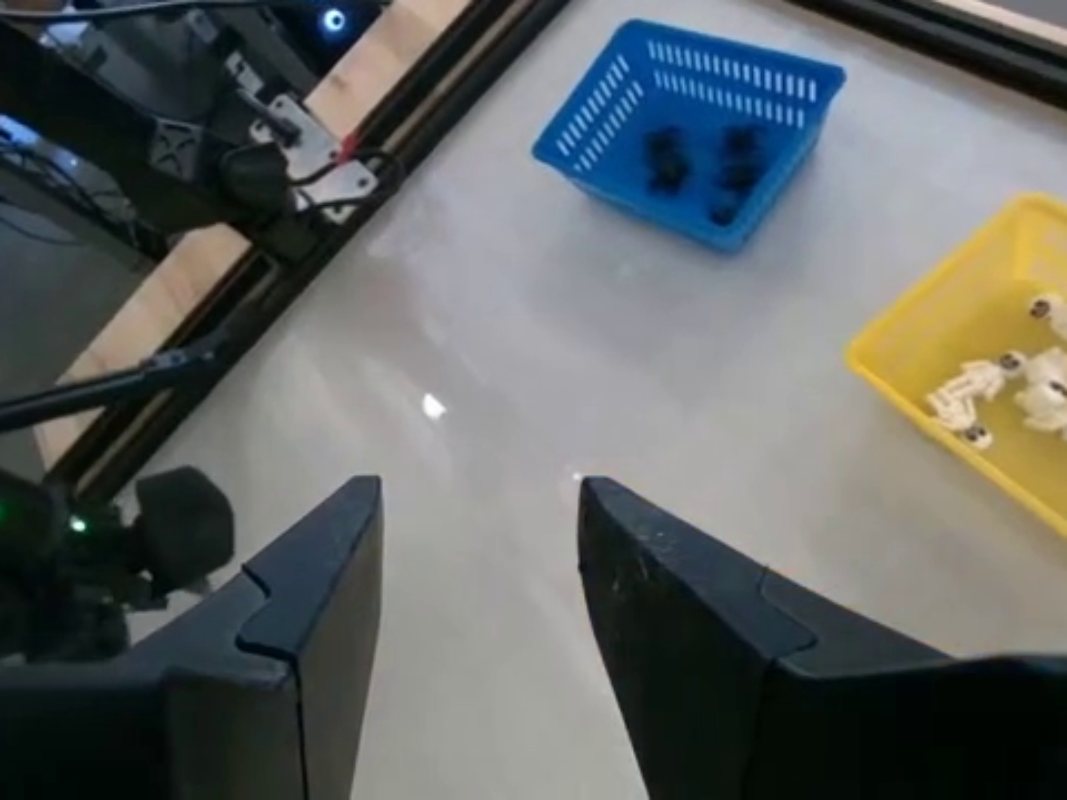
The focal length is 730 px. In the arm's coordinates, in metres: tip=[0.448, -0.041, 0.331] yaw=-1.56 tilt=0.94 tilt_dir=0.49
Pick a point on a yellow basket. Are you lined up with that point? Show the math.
Yellow basket: at (1043, 247)
Spot straight below the gripper: (802, 672)
Gap right in the picture: about 0.145 m
Gap up in the picture: about 0.179 m
Picture right, in the arm's axes = (cos(yaw), sin(yaw)) = (cos(-1.56), sin(-1.56)) = (0.011, -1.000)
Picture up, in the arm's axes = (-sin(yaw), cos(yaw)) = (1.000, 0.011)
Move = gap right * picture right + gap up * picture up = 0.145 * (0.011, -1.000) + 0.179 * (1.000, 0.011) = (0.181, -0.143) m
New position = tip + move = (0.448, -0.041) + (0.181, -0.143) = (0.629, -0.184) m
Length of the move = sqrt(0.181^2 + (-0.143)^2) = 0.231 m
Lined up (within 0.02 m)? 0.231 >= 0.02, so no
